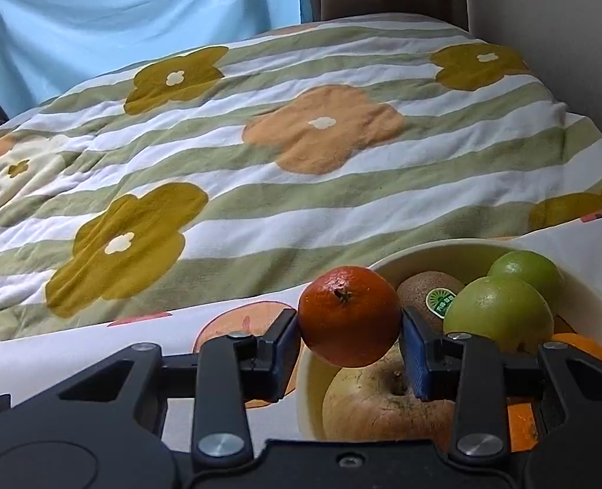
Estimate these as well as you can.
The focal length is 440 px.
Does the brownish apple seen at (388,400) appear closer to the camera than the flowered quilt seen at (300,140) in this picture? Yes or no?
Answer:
Yes.
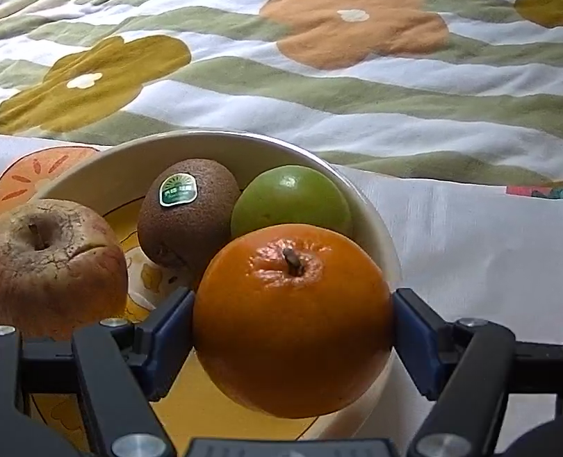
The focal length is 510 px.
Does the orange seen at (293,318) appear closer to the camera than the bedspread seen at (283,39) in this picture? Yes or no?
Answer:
Yes.
